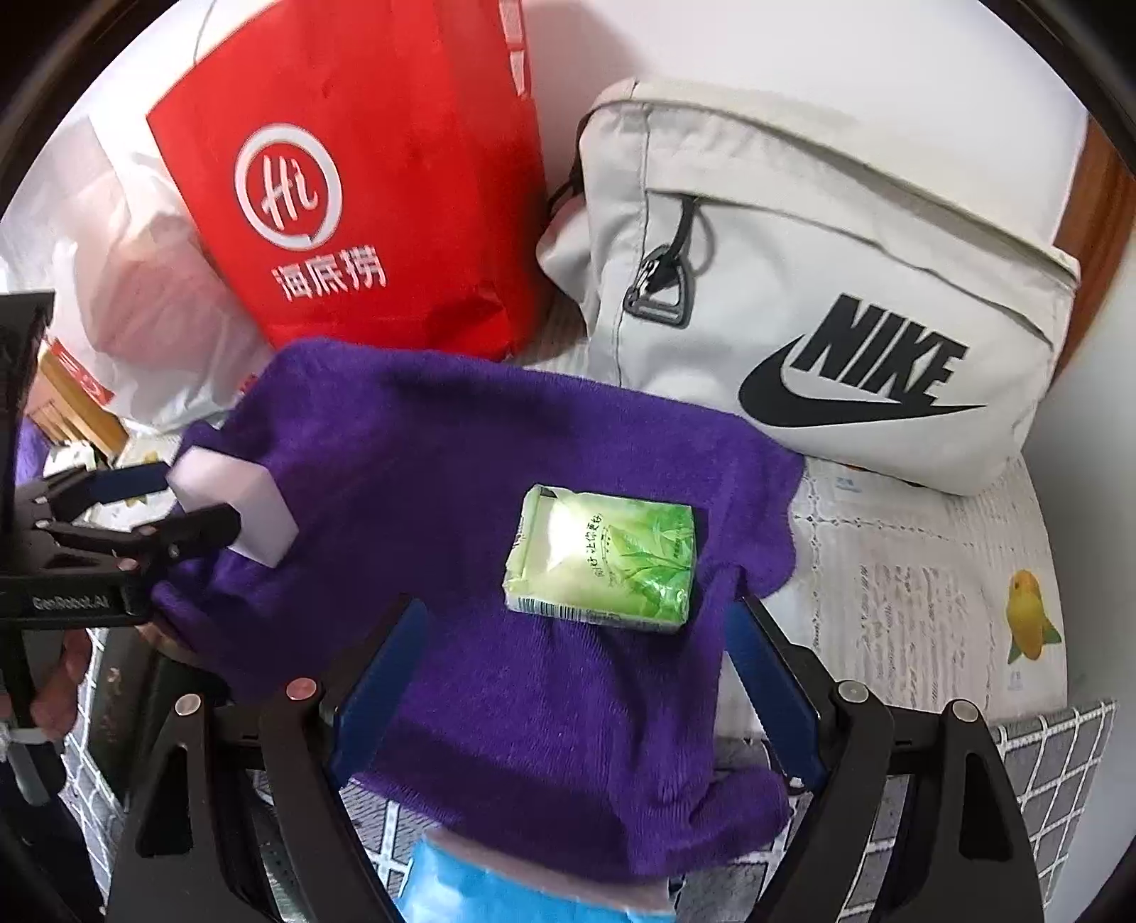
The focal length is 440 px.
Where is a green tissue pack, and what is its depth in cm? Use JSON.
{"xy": [597, 559], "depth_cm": 17.7}
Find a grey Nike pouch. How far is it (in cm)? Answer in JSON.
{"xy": [763, 258], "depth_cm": 16.0}
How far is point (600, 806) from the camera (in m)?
0.13
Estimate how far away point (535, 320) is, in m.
0.28
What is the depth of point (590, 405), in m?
0.22
